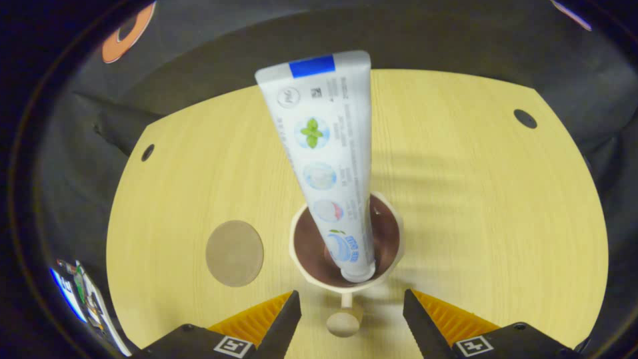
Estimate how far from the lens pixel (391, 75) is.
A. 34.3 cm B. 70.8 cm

A

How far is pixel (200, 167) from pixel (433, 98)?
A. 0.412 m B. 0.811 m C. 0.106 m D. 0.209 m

A

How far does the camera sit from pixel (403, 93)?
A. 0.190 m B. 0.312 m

B

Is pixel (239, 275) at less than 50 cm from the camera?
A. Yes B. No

A

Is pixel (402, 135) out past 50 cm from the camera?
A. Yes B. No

B

